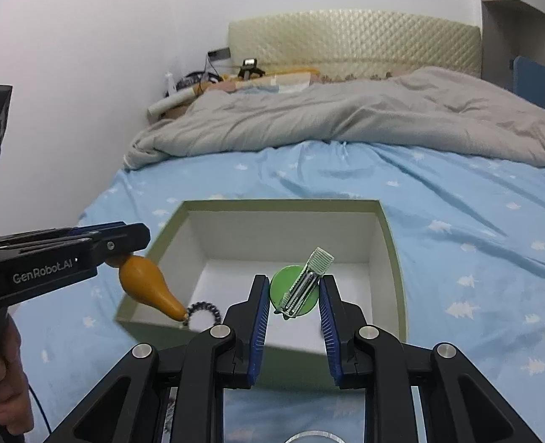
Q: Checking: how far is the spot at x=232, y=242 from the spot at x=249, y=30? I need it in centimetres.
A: 161.1
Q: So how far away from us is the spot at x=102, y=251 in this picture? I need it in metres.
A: 0.120
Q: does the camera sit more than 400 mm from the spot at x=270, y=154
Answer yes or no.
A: yes
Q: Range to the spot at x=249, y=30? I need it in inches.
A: 52.7
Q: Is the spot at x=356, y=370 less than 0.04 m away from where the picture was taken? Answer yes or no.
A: no
